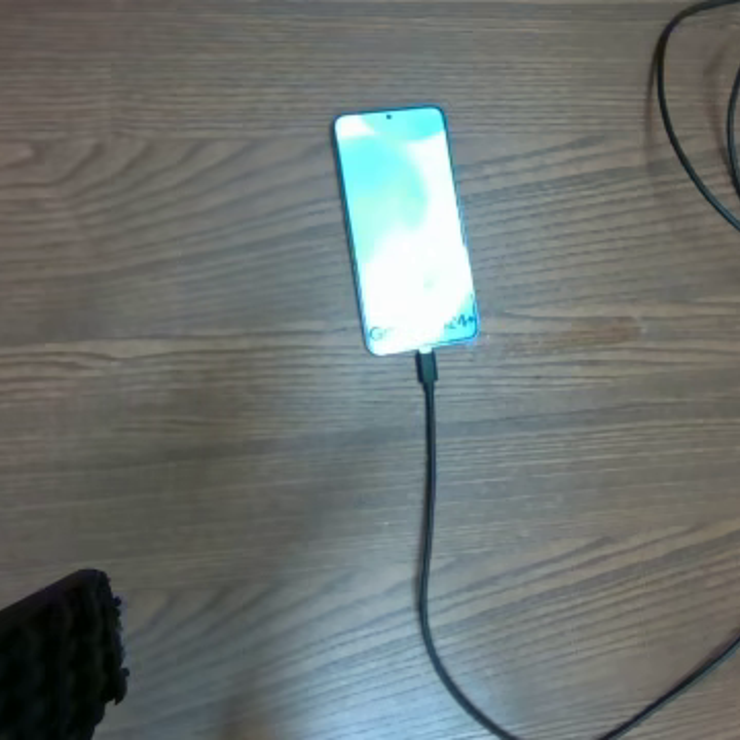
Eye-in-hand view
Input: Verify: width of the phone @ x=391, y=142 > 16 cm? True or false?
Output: False
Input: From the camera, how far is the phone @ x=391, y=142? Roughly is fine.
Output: 44 cm
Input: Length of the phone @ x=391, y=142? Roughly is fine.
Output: 16 cm
